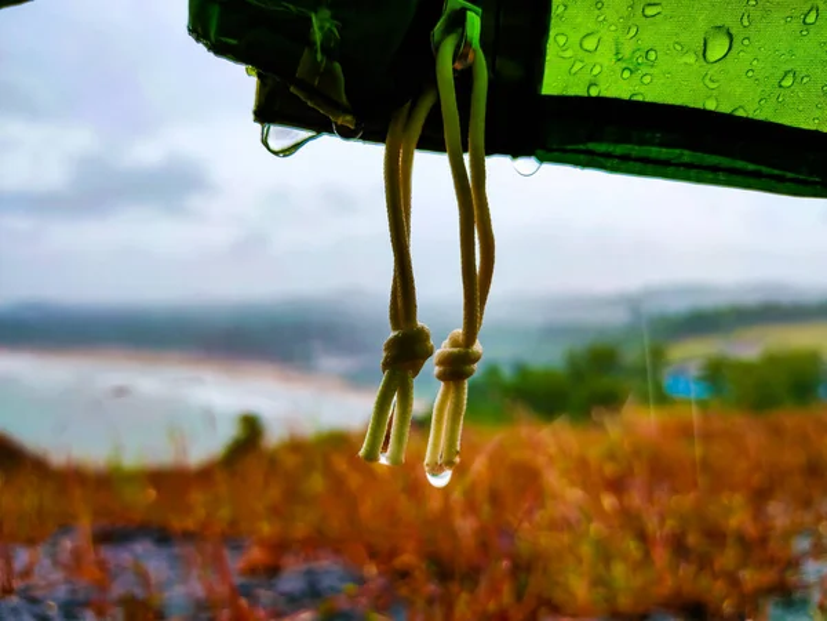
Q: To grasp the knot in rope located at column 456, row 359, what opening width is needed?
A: 10 mm
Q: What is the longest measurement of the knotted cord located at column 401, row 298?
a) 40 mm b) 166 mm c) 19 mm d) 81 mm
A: d)
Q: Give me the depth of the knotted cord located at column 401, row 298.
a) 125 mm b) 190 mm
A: b)
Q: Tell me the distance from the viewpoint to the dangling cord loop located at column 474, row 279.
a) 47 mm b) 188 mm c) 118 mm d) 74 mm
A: b)
